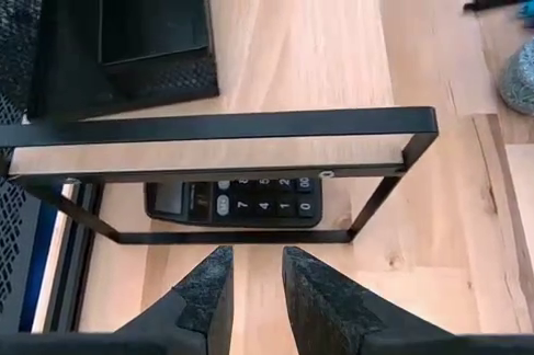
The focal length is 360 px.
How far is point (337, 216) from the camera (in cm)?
30.1
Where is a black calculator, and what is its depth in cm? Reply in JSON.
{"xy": [237, 199], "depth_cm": 29.0}
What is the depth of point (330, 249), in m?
0.293
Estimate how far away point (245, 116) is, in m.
0.139
